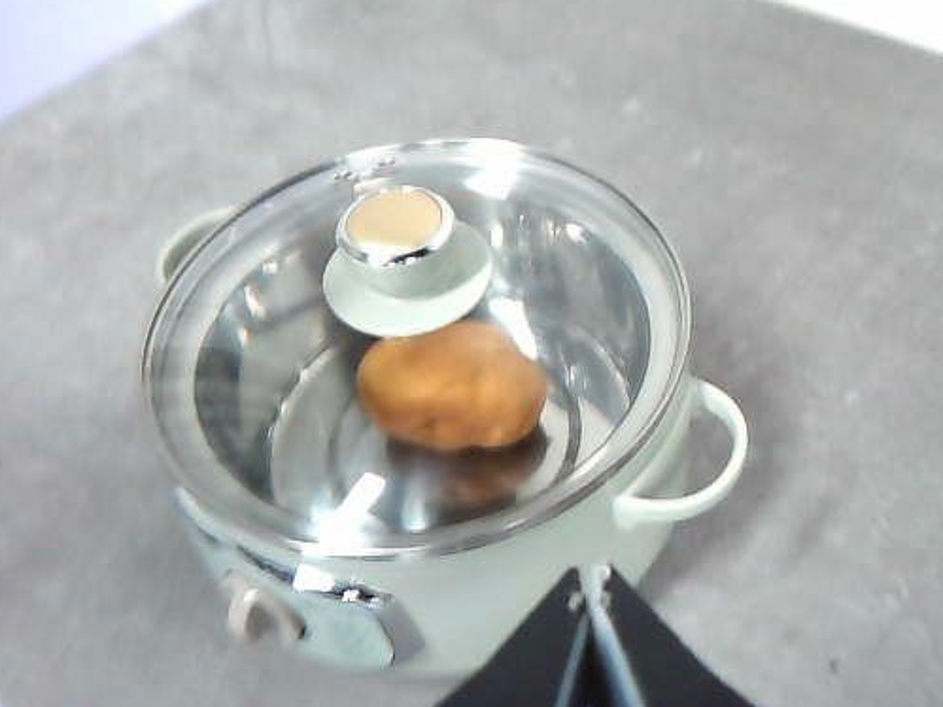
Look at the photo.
1. Is the lid at (x=271, y=441) more than 47 cm wide, edge to edge?
No.
2. Estimate how far from the lens the lid at (x=271, y=441) is. Tell me briefly.
44.6 cm.
